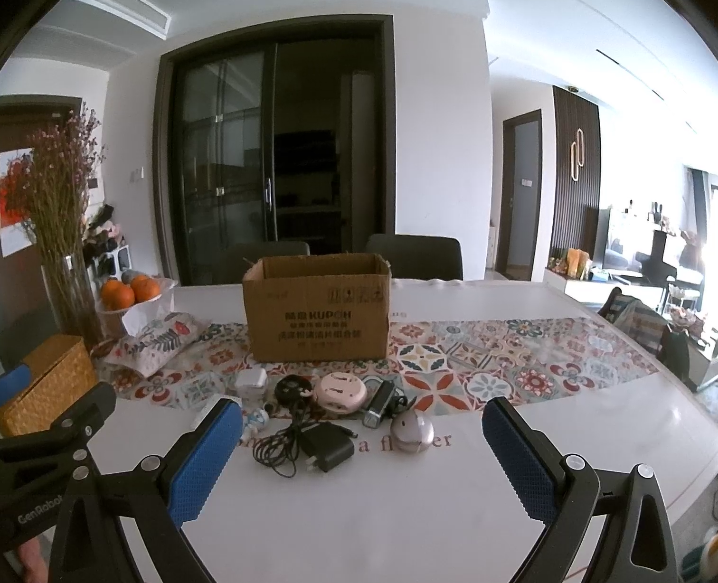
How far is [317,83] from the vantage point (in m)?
1.57

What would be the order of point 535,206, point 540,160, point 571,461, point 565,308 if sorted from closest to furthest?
point 571,461 < point 565,308 < point 540,160 < point 535,206

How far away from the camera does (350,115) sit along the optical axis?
165.0 cm

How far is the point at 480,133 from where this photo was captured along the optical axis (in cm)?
147.7

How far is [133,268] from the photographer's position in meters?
1.69

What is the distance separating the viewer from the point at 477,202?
5.338 ft

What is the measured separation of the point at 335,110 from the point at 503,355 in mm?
1783

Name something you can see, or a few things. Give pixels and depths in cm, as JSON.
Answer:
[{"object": "white cube plug", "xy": [250, 381], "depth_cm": 38.7}, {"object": "pink round case", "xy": [339, 391], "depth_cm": 36.3}, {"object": "open cardboard box", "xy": [317, 313], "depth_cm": 45.1}, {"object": "silver mouse", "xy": [411, 431], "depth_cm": 30.1}]

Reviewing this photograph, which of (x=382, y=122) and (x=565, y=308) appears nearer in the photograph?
(x=565, y=308)

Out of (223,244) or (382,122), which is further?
(223,244)

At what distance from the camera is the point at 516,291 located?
82.5cm

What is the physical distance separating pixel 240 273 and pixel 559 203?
2.85 meters

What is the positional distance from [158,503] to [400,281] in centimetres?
87.6

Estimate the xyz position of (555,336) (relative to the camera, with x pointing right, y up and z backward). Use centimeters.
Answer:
(44.9, -9.3, -55.3)

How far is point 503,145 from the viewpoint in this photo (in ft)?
10.44

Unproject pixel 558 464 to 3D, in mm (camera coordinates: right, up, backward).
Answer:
(57, -47, -58)

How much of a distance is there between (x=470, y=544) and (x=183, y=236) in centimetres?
214.4

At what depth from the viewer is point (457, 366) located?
1.529ft
